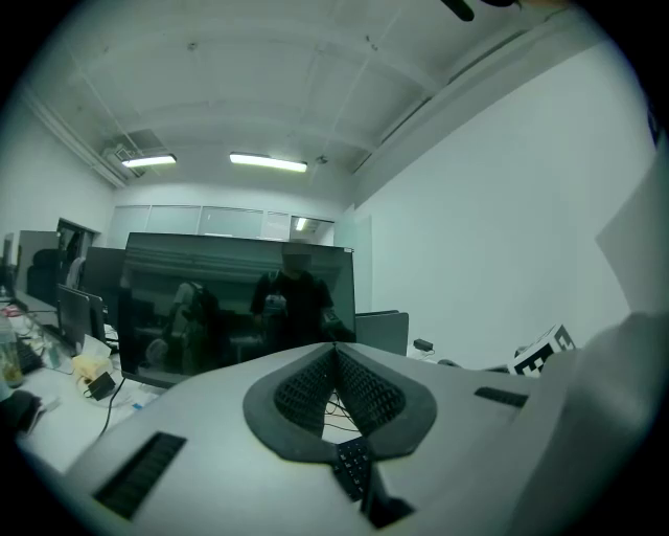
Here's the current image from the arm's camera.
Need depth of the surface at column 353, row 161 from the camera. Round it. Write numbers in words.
Twelve feet

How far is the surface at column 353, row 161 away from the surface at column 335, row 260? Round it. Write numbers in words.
Thirteen feet

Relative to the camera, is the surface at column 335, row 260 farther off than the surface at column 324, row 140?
No

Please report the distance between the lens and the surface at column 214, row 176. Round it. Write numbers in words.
Nine feet

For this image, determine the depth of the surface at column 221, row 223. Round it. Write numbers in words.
Nine feet

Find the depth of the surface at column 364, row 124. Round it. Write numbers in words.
Eight feet

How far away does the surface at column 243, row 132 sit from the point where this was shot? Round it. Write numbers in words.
Eight feet

